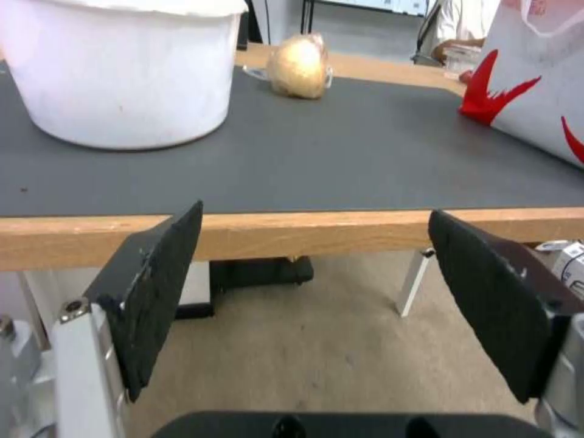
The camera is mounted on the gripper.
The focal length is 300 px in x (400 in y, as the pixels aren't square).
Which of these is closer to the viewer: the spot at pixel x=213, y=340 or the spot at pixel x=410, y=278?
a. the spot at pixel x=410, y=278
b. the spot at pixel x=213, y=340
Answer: b
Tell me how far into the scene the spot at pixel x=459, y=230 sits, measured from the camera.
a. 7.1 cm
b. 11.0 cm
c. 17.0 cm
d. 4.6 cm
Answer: b
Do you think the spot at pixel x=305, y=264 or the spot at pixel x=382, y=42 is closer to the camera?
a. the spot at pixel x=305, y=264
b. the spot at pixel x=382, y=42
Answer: a
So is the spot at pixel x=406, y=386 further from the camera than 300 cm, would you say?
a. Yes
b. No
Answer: b
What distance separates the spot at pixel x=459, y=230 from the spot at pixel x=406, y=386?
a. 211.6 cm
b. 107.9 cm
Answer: b
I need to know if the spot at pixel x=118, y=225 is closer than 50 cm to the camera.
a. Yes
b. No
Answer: a
